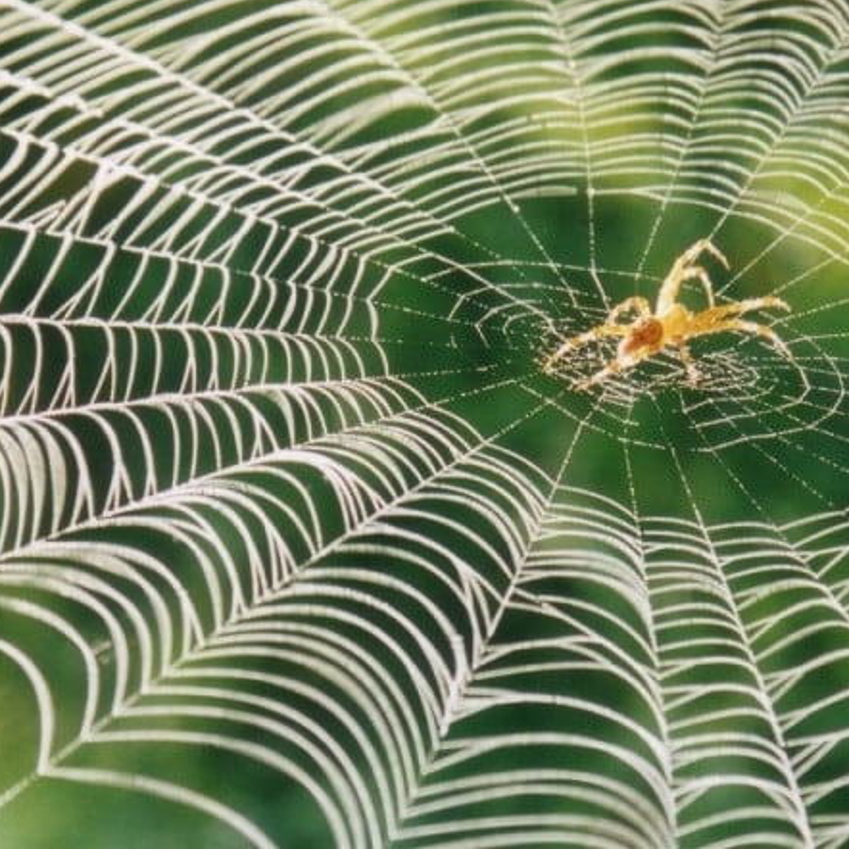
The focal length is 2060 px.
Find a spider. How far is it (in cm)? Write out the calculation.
Location: (671, 321)
Edges: (544, 362), (780, 298)
Span in the image = sqrt((780 - 544)**2 + (362 - 298)**2) = 245 px
Real span ~ 2.5 cm
Depth = focal length * real span / span in the image = 2060 * 2.5 / 245 = 21.0 cm
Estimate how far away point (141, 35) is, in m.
0.18
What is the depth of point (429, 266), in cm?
20.6
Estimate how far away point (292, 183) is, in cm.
19.8
